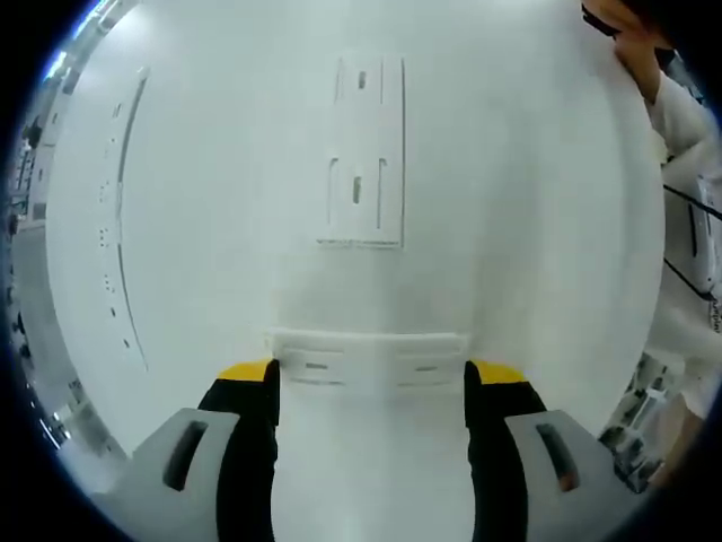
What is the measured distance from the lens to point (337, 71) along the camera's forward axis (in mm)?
101

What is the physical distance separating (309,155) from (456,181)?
7.5cm

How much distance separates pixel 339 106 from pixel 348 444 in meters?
0.219

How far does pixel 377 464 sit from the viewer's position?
14.5 cm

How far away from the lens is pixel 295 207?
0.115 m

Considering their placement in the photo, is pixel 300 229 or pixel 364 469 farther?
pixel 364 469

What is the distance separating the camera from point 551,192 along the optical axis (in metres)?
0.109

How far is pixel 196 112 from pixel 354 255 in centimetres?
14.8

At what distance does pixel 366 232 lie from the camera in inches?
4.55

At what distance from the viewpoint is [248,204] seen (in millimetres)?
115

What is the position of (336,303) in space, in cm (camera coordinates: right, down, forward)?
(-1.7, 2.0, 12.2)

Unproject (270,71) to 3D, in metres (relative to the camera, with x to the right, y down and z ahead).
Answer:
(-0.061, -0.117, 0.101)

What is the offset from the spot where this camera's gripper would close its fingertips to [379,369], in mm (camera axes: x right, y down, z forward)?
(8, 10, 4)

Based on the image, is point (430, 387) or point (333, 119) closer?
point (333, 119)

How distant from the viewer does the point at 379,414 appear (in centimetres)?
13.4

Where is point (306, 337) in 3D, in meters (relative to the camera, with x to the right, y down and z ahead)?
(-0.036, 0.041, 0.126)

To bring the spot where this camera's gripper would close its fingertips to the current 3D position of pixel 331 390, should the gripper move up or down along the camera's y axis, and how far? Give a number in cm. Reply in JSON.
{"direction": "down", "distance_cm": 2.7}

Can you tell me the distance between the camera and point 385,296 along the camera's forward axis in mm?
121

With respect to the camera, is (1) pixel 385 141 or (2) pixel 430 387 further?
(2) pixel 430 387

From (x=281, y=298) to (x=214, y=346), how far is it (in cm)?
6.8

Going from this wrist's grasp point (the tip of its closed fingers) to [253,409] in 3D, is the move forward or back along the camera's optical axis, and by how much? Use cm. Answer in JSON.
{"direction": "back", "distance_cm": 5.8}

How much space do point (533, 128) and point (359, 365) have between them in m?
0.177

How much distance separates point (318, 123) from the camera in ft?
0.351

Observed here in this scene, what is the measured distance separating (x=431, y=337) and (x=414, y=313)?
0.058 feet

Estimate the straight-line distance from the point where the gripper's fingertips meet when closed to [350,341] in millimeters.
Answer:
12
